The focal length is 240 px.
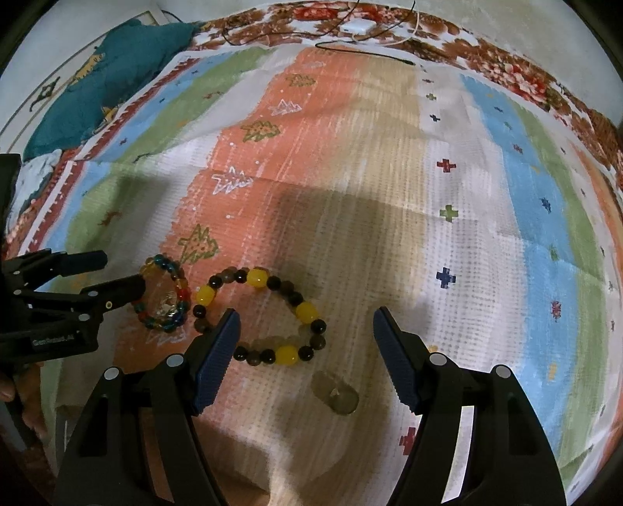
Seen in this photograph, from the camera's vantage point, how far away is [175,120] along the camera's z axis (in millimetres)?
268

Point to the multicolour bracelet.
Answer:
(165,296)

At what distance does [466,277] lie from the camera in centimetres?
15.0

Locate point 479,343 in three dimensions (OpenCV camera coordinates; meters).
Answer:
(0.118, 0.064, 0.129)

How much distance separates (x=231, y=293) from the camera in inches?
6.20

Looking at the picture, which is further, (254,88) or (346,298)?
(254,88)

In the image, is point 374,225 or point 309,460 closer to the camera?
point 309,460

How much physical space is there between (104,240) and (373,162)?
28.6cm

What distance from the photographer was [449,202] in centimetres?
17.9

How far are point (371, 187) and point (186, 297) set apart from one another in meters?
0.170

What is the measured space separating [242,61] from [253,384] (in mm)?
524

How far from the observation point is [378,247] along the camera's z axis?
6.58 inches

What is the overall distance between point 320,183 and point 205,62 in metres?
0.494

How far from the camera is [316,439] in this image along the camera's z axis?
0.114m

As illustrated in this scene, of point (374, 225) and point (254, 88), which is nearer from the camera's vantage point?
point (374, 225)

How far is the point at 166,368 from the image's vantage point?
6.7cm

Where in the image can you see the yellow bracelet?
(265, 315)

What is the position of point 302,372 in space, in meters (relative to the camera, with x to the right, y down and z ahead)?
(-0.005, 0.073, 0.134)

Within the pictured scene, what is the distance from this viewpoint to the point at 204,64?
1.240 feet
